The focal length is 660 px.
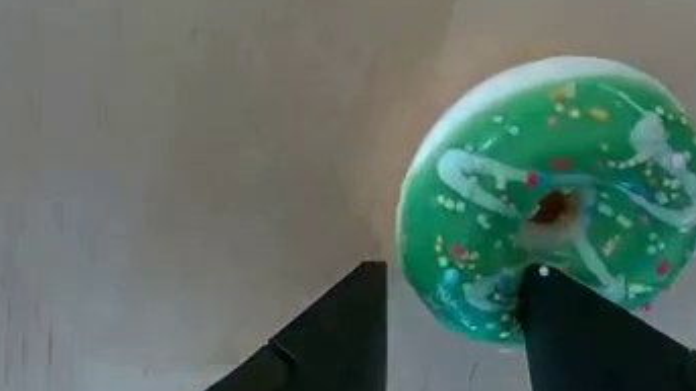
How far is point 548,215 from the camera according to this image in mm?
105

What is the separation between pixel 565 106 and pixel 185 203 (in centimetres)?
6.1

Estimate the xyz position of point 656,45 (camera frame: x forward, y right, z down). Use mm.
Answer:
(109, 54, -26)

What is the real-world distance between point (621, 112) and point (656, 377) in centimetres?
4.3

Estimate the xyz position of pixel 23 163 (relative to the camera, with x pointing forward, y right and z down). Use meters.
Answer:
(0.101, -0.048, -0.005)

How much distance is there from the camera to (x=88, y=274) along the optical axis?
11.0 cm

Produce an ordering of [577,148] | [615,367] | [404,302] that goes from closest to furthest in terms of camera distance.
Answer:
[615,367] < [577,148] < [404,302]

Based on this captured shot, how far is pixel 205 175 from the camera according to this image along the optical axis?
0.106 meters

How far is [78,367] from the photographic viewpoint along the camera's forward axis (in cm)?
11.6

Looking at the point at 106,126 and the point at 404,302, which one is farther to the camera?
the point at 404,302

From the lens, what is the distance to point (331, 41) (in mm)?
101

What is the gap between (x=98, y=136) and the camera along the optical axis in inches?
3.99

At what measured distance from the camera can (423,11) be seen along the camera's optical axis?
0.332 ft

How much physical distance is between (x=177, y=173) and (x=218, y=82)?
1.6 cm

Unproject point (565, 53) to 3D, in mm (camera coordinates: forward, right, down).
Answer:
(107, 36, -24)

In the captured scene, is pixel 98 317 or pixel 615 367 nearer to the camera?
pixel 615 367

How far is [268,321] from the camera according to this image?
0.119m

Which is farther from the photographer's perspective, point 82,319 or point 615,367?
point 82,319

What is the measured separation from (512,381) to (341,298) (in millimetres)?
61

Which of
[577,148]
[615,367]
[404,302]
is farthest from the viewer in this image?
[404,302]

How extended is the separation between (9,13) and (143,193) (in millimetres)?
31

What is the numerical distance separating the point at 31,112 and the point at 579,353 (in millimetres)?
83

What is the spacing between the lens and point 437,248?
0.102 meters
